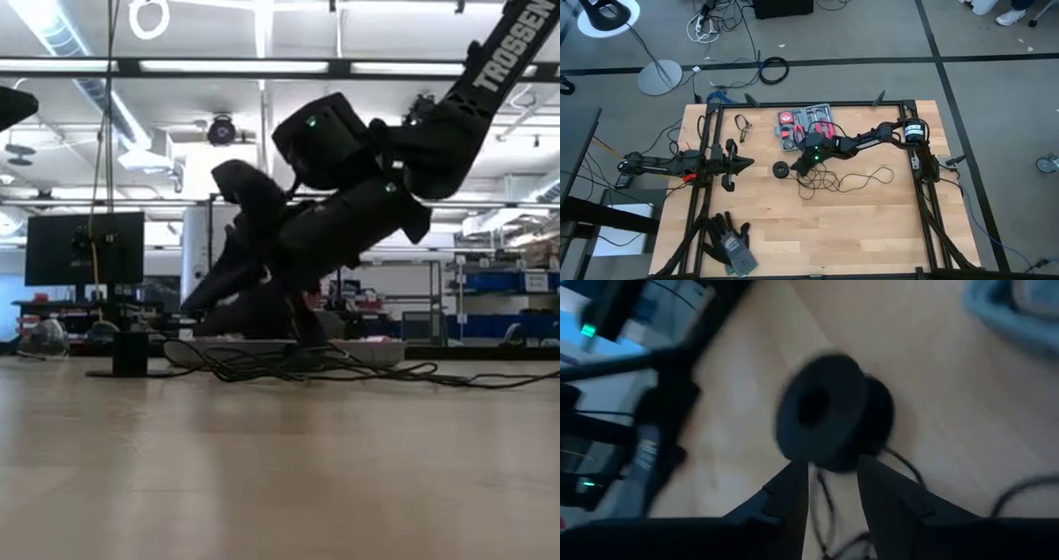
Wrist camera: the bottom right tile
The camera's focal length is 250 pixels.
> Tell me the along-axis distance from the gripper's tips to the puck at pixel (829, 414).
30 mm
